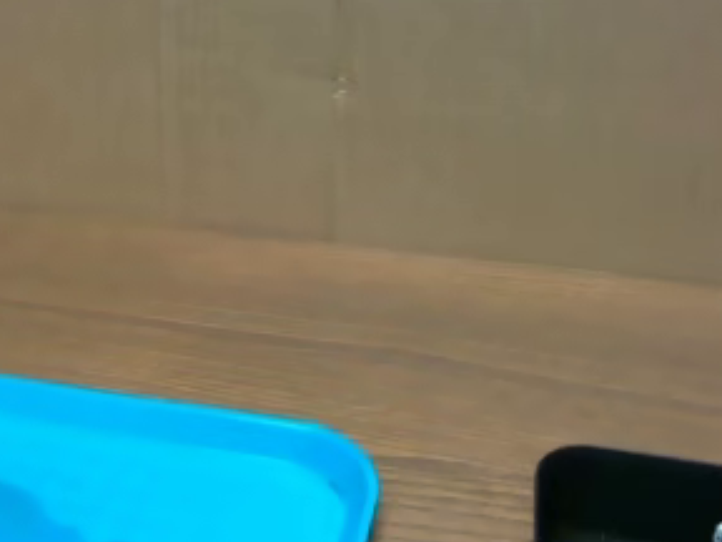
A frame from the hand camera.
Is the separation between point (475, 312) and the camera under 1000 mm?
yep
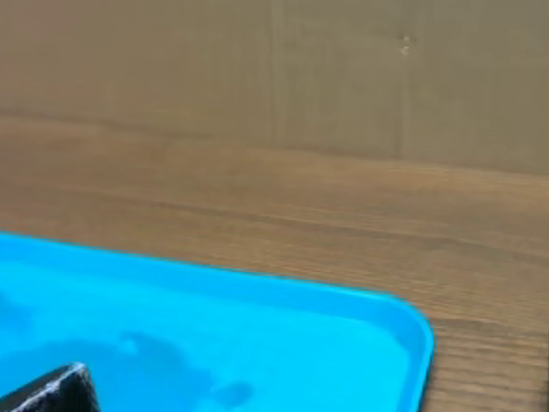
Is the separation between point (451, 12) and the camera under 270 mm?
nope
